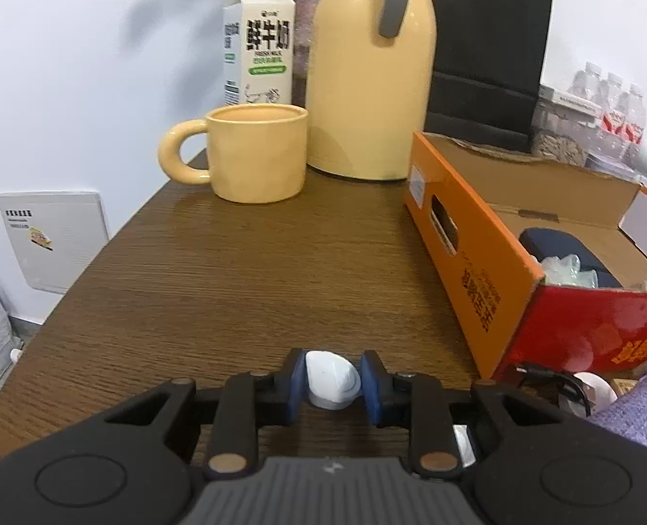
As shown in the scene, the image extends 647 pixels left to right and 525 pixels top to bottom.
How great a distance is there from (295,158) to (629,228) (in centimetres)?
41.8

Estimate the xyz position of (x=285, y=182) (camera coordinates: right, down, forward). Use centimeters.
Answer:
(-3.5, -7.3, 32.1)

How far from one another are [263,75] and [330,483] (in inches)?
17.59

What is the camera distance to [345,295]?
0.224 metres

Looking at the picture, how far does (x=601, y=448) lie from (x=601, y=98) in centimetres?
72.1

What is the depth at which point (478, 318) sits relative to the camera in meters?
0.176

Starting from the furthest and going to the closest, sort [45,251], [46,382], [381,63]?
[45,251], [381,63], [46,382]

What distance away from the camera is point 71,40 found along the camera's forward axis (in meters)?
0.495

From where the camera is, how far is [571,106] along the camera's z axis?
388mm

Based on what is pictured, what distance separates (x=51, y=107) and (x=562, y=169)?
0.935m

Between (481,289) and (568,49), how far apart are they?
0.618 metres

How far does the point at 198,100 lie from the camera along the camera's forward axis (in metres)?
0.580

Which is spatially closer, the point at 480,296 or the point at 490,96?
the point at 480,296

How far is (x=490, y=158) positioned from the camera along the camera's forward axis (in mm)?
317

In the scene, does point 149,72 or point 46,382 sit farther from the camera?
point 149,72

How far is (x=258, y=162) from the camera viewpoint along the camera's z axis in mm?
298

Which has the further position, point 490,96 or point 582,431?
point 490,96

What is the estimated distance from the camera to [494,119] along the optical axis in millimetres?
455

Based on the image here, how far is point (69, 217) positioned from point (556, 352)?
946 millimetres

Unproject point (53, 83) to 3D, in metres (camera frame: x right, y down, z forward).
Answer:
(-0.588, -0.390, 0.545)

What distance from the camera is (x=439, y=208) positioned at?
0.241 meters

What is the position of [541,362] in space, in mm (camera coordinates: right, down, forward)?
(107, 49, 150)

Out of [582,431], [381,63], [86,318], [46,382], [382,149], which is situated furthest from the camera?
[382,149]
